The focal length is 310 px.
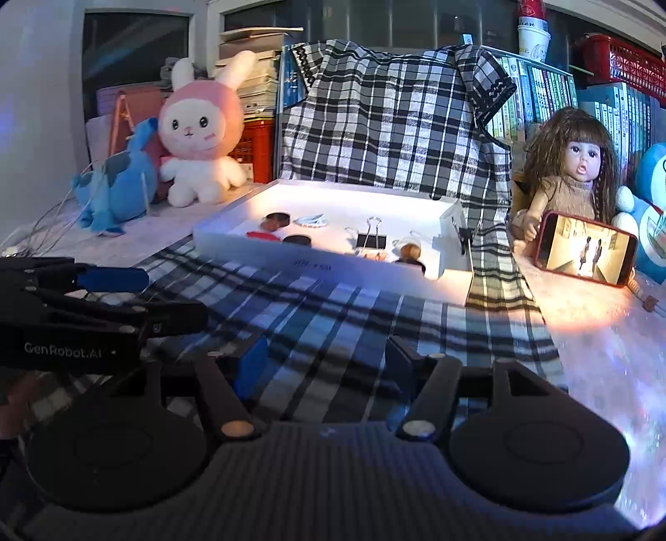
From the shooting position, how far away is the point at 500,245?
1.211 ft

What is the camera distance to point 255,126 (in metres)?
0.55

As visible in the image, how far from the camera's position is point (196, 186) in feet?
1.73

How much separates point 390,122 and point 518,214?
25.3 centimetres

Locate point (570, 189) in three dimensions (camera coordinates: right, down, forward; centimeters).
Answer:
(35.5, -11.0, 34.5)

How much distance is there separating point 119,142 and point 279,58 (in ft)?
1.26

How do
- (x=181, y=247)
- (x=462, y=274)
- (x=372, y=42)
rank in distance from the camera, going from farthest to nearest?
(x=372, y=42), (x=181, y=247), (x=462, y=274)

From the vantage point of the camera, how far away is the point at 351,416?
170 millimetres

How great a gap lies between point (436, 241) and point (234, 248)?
0.809ft

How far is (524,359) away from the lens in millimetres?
203

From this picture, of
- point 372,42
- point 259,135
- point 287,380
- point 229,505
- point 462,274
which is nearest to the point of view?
point 229,505

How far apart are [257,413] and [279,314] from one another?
0.10m

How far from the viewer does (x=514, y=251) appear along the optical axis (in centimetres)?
36.9

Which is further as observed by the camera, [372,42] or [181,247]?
[372,42]

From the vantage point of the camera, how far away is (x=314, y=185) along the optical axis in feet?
1.63

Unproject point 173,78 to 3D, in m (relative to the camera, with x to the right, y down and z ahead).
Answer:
(-0.305, -0.364, 0.470)

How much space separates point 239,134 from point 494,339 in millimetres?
505

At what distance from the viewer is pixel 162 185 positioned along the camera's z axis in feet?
1.76

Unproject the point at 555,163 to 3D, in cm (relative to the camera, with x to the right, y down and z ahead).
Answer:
(32.5, -14.5, 34.2)

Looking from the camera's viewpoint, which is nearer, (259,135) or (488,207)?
(488,207)

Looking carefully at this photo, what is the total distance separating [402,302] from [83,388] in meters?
0.28

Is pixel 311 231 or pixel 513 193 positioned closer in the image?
pixel 311 231

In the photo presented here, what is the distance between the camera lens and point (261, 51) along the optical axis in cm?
52.2
